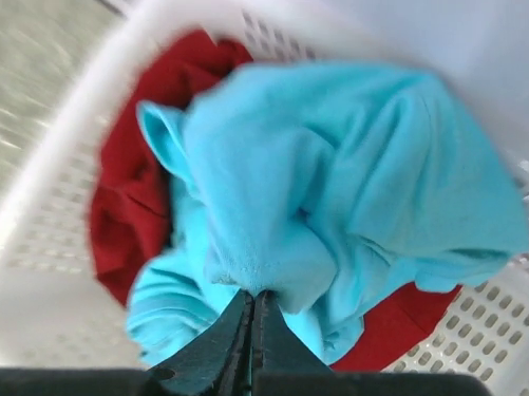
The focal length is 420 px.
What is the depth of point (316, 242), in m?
0.166
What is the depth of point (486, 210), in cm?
20.1
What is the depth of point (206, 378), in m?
0.072
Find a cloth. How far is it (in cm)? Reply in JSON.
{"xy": [333, 185], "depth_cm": 17.6}
